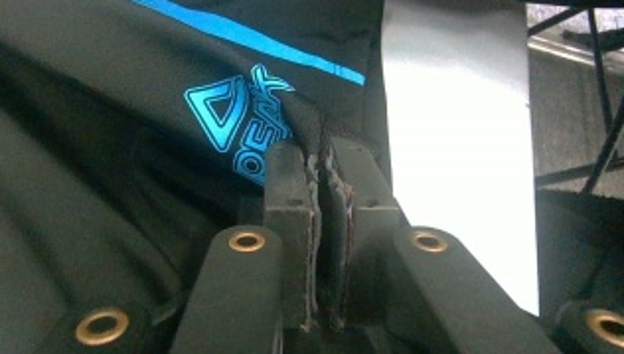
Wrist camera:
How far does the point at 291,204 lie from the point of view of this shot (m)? about 0.082 metres
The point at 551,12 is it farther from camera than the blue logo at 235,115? yes
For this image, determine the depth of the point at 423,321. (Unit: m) about 0.064 metres
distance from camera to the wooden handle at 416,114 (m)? I don't see the wooden handle anywhere in the frame.
